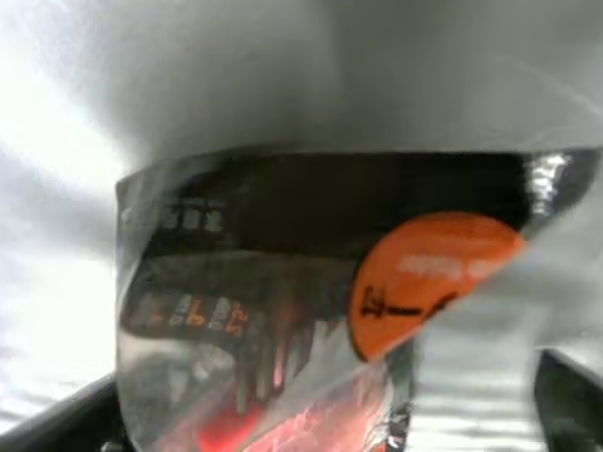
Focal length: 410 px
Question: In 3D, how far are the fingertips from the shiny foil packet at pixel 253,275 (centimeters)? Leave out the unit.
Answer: 4.3

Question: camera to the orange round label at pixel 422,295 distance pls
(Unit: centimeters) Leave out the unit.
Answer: 6.7

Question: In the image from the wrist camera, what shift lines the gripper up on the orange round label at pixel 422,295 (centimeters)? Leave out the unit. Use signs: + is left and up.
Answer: -1.2, +3.3

